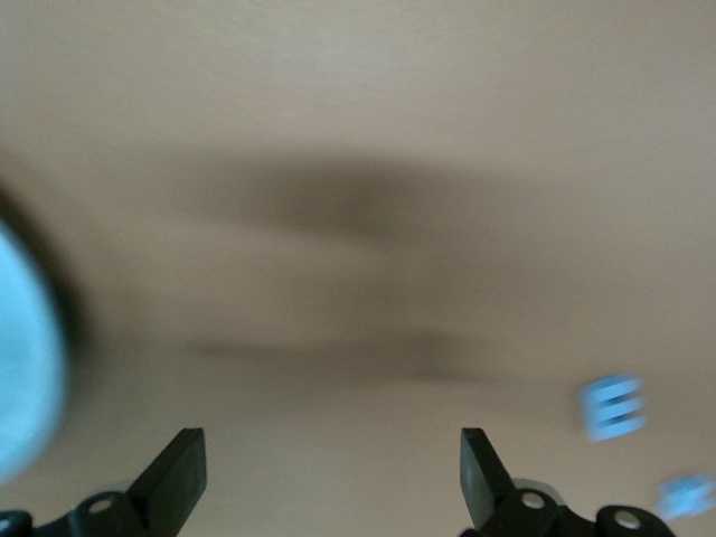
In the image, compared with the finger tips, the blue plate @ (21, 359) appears higher.
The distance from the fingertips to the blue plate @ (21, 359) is 16.3 cm.
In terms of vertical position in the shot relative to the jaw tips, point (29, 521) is further down.
